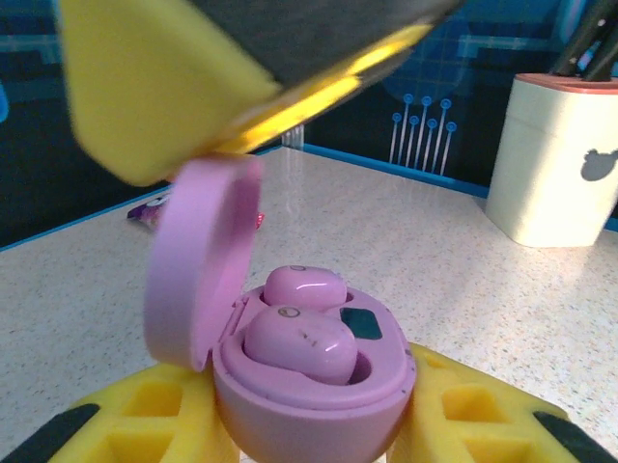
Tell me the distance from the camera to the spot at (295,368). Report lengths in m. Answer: 0.06
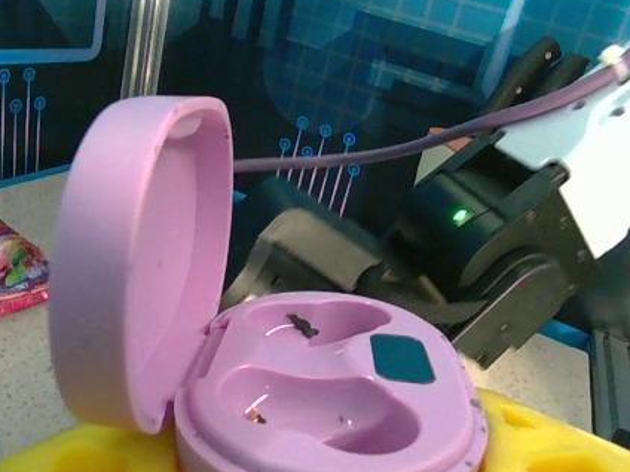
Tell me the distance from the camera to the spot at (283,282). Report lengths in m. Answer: 0.22
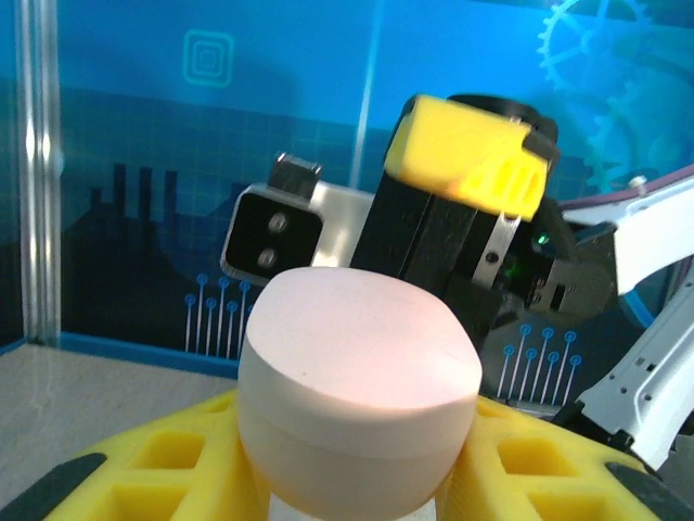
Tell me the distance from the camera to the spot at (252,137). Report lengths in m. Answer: 0.65
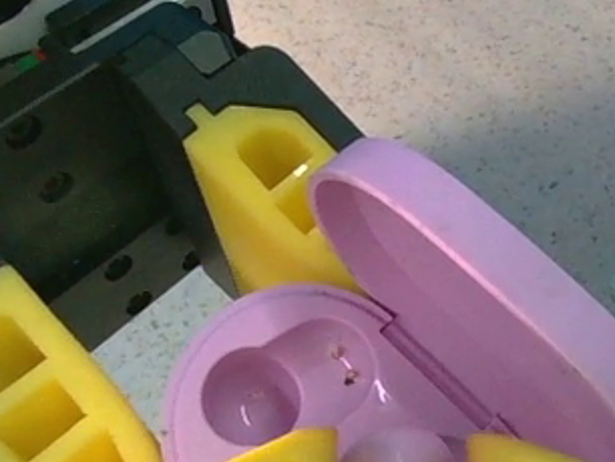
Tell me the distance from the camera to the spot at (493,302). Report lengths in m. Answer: 0.10
